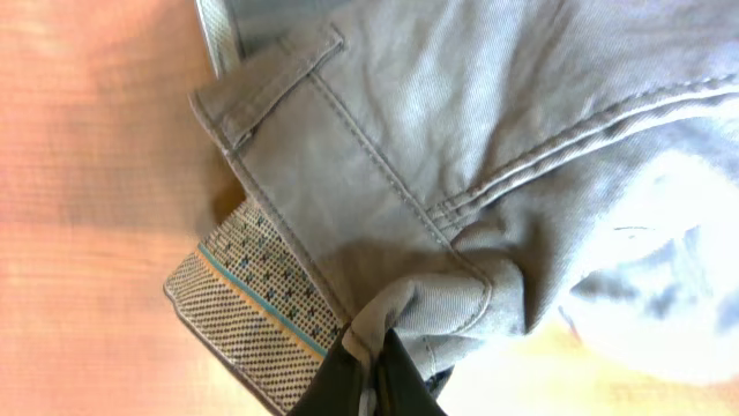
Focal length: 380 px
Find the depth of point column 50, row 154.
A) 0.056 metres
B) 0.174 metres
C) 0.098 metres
B)

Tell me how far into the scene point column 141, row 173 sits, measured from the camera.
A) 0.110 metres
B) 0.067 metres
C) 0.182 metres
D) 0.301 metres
C)

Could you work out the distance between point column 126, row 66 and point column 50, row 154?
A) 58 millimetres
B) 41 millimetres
A)

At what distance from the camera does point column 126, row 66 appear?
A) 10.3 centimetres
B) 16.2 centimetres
B)

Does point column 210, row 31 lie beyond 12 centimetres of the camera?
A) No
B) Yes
B)

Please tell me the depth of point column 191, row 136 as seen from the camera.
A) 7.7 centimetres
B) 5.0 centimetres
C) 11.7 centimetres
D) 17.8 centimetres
D)

